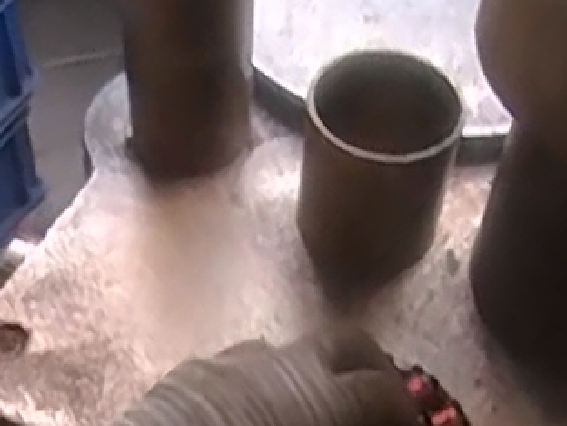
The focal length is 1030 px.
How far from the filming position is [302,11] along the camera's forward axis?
1.976 feet

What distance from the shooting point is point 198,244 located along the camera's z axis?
0.521 meters

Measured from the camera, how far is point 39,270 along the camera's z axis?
0.501m

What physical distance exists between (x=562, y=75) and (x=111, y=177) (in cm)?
26.7

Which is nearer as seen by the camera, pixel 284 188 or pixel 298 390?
pixel 298 390

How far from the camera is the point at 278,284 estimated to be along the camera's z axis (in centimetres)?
50.3

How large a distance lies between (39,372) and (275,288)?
0.119m

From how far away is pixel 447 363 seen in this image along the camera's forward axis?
481mm

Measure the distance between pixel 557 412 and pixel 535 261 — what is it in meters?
0.070

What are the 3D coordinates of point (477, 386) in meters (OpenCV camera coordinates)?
(0.086, 0.078, 0.474)

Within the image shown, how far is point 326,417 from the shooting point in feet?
1.108

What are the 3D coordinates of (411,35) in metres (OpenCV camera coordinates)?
(0.072, -0.101, 0.590)

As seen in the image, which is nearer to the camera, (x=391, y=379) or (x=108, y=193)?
(x=391, y=379)

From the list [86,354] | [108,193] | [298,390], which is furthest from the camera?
[108,193]

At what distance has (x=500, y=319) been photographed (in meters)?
0.488

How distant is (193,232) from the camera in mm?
526

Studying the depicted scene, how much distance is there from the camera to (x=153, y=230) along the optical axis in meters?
0.526

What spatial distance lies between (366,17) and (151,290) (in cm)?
21.3

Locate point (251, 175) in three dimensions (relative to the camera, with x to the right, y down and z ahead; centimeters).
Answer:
(-1.7, -2.0, 54.8)

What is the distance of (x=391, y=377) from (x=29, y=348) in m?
0.190

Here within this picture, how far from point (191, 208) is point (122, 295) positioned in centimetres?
6.5

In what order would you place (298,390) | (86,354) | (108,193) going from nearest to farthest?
(298,390) < (86,354) < (108,193)
